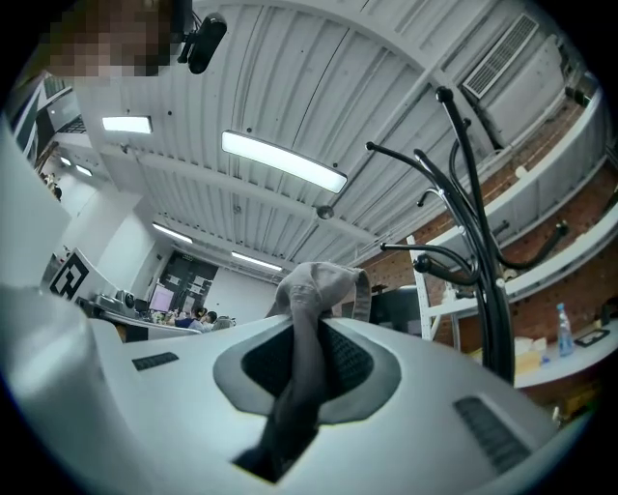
Input: how far away is the spot at pixel 394,291 from the camera in this shot
Measure in m. Just the number.
Output: 1.23
Input: Is the spot at pixel 233,141 out past 2 metres from the camera?
Output: no
Input: Distance of the spot at pixel 272,169 from the lens (m)? Just the number.
Output: 1.64
Input: depth of the spot at pixel 387,221
Measure in m. Just the number.
Output: 2.06
